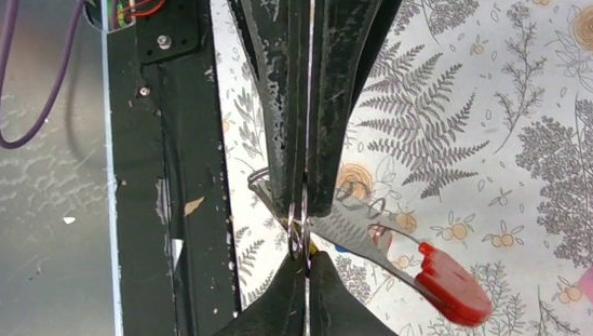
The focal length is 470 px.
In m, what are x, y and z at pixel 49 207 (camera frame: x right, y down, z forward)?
(-0.263, 0.043, 0.500)

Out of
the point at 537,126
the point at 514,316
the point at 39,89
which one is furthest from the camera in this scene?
the point at 39,89

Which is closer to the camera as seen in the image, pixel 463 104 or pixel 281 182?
pixel 281 182

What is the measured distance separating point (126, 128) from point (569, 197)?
0.41m

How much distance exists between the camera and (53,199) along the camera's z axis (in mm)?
501

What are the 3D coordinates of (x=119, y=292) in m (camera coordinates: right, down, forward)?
(-0.173, 0.122, 0.452)

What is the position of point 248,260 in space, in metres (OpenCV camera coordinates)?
(-0.043, 0.085, 0.421)

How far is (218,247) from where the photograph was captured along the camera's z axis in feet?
1.42

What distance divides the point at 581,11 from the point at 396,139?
181 mm

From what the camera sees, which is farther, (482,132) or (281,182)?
(482,132)

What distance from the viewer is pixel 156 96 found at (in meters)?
0.49

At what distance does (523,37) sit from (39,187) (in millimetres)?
500

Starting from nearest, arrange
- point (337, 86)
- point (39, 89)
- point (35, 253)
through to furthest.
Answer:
point (337, 86)
point (35, 253)
point (39, 89)

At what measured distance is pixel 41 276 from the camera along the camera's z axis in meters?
0.48

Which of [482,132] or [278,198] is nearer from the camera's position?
[278,198]

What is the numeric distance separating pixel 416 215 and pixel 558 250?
0.364 ft

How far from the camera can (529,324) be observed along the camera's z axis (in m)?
0.34

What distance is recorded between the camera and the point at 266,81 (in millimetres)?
104

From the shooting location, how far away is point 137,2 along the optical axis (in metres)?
0.52

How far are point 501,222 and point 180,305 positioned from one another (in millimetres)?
291

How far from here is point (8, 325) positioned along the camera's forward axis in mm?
483

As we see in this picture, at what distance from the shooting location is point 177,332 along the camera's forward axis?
0.42m

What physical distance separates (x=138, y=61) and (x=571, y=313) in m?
0.46
